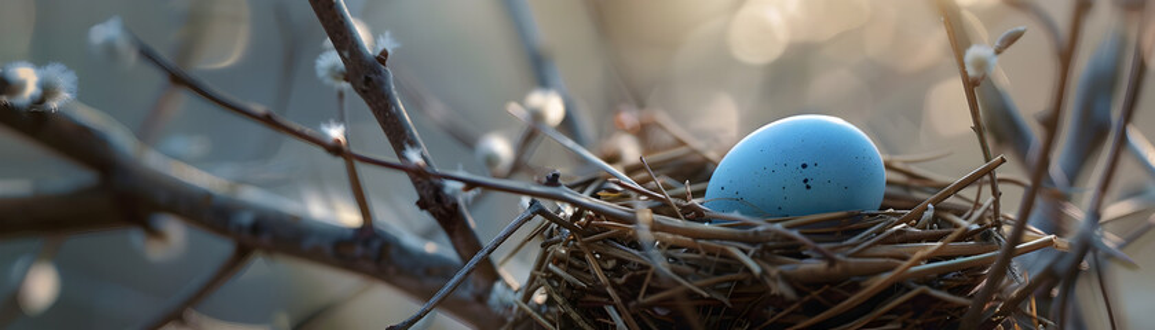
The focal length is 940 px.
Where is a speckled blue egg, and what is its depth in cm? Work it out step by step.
Position in the image: (799, 169)
Opposite edges: (711, 180), (881, 161)
Span in the image = sqrt((881 - 711)^2 + (180 - 161)^2) = 171 px
True span ≈ 2.8 cm
Distance from the camera = focal length * true span / span in the image = 940 * 2.8 / 171 = 15.4 cm
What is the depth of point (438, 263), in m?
0.177
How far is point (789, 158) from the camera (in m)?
0.153
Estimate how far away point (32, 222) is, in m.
0.211
